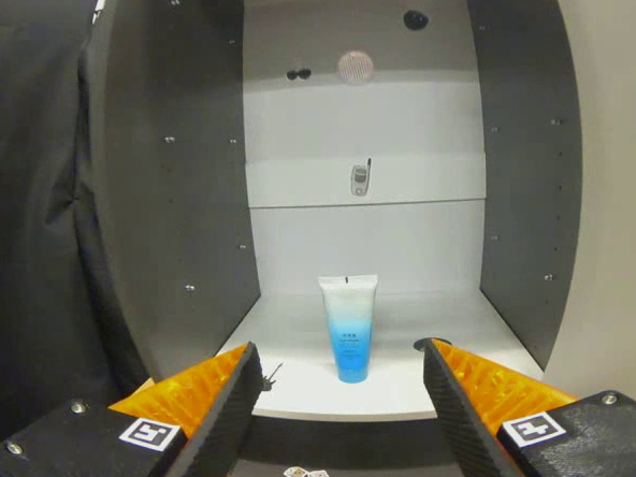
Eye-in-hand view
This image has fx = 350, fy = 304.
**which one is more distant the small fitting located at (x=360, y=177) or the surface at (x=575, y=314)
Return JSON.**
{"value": "small fitting located at (x=360, y=177)"}

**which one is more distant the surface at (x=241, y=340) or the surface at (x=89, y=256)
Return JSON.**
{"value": "surface at (x=89, y=256)"}

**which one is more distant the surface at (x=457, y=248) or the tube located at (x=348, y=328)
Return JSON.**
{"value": "surface at (x=457, y=248)"}

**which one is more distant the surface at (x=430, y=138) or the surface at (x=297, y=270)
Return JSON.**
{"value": "surface at (x=297, y=270)"}

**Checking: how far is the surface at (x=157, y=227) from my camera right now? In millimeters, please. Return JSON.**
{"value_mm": 275}

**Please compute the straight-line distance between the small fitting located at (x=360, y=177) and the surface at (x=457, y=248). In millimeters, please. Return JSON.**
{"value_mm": 181}

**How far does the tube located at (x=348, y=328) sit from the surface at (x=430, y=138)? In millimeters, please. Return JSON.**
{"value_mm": 312}

